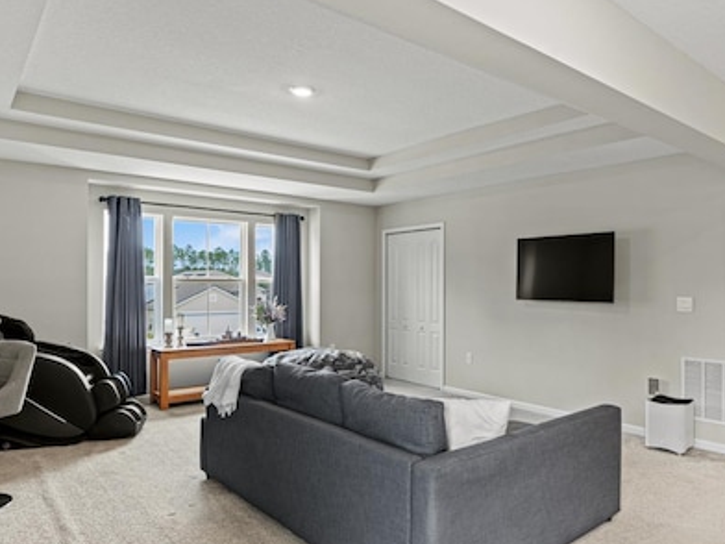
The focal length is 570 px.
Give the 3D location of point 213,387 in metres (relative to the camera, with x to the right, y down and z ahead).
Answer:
(-0.90, 0.72, 3.65)

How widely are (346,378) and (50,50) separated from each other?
7.92ft

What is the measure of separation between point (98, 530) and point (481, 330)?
418 cm

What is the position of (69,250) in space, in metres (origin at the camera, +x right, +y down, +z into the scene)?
(-2.66, -0.19, 5.61)

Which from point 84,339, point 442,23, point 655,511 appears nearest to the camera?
point 442,23

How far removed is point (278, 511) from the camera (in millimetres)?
3017

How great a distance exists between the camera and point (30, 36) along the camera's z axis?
294cm

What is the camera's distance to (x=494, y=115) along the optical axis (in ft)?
14.1

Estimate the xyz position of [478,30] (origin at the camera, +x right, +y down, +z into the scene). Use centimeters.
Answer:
(37, -77, 181)

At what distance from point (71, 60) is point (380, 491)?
2.95m

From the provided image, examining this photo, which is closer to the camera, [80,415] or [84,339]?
[80,415]

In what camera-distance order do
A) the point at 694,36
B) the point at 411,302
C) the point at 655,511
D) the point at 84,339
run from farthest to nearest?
the point at 411,302
the point at 84,339
the point at 655,511
the point at 694,36

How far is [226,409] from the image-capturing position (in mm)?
3437

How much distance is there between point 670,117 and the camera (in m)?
2.57

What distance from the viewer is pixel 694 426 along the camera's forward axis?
4.27m

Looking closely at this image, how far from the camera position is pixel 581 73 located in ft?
6.93

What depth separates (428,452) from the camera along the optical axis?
2.31 metres

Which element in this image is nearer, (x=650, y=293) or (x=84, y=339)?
(x=650, y=293)

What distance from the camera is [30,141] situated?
15.1 ft

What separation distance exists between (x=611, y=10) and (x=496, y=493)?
2.03 m

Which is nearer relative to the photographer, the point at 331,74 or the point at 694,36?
the point at 694,36

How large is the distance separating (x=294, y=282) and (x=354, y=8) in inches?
220

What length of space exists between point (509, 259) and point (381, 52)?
3221mm
